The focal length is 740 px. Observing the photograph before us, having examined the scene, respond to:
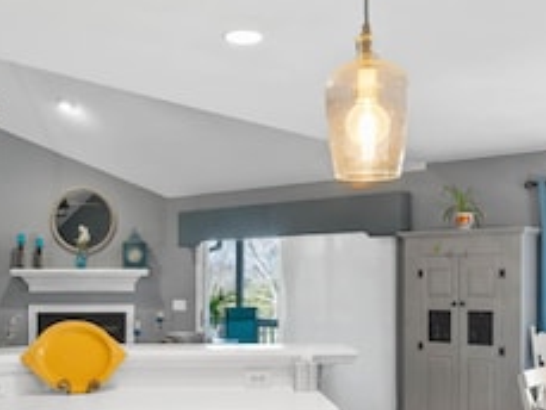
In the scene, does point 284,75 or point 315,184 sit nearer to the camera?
point 284,75

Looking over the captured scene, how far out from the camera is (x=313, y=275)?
21.4ft

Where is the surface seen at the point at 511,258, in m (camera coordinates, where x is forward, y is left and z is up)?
(5.56, -1.74, -0.41)

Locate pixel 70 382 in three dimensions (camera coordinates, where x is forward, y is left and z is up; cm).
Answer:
(303, 85, -75)

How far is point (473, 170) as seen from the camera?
627 cm

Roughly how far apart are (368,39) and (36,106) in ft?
20.2

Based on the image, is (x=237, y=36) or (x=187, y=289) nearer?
(x=237, y=36)

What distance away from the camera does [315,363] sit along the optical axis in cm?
336

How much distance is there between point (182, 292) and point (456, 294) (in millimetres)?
3500

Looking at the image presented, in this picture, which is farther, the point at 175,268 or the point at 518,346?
the point at 175,268

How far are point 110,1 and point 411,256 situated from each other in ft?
12.8

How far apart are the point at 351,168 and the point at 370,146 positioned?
0.07 metres

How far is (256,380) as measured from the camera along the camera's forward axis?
3332mm

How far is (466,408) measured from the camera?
5630 millimetres

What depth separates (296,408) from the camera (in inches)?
111

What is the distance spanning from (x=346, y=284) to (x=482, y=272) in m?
1.17

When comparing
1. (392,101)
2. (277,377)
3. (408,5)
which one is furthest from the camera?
(277,377)

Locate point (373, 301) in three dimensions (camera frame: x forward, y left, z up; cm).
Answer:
(619, -82, -82)

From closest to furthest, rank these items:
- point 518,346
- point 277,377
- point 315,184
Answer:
point 277,377, point 518,346, point 315,184

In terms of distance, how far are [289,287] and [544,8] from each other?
4.13 metres

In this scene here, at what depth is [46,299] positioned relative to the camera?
762cm

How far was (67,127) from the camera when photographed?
24.5ft

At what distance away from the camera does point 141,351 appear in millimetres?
3346
